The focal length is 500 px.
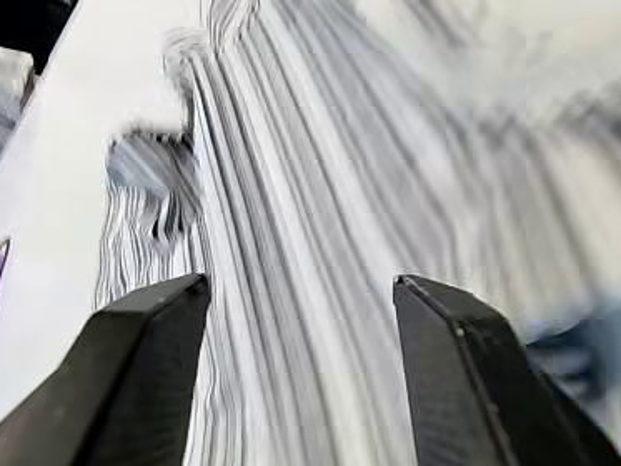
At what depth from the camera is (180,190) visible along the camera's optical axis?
35.0 cm

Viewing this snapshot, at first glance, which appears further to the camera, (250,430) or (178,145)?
(178,145)

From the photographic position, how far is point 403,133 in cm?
21.3

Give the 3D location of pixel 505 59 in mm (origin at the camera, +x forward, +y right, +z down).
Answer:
(186, 70, -62)

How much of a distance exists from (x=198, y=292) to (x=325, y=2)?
0.784 ft

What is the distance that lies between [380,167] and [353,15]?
0.094 m

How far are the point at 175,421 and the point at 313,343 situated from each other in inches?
5.35

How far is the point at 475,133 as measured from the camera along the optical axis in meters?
0.184

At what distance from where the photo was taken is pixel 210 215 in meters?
0.312

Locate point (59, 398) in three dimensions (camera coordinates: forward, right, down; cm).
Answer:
(6.0, -3.0, 2.0)

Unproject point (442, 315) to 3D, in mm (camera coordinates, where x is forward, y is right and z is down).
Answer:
(73, 19, 12)

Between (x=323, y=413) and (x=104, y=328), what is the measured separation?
14.4 cm

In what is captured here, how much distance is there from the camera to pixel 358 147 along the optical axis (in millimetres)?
232

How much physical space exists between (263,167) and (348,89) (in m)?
0.066

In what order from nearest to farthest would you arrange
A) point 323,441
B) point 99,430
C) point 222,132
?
1. point 99,430
2. point 323,441
3. point 222,132

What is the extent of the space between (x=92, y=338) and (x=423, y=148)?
16.0 cm

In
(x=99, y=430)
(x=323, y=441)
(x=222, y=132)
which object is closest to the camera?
(x=99, y=430)

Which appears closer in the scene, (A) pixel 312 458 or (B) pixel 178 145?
(A) pixel 312 458

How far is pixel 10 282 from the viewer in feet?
2.224

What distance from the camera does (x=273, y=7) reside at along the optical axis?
330mm

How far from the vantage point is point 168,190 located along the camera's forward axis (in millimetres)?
359

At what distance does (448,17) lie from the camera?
0.704ft
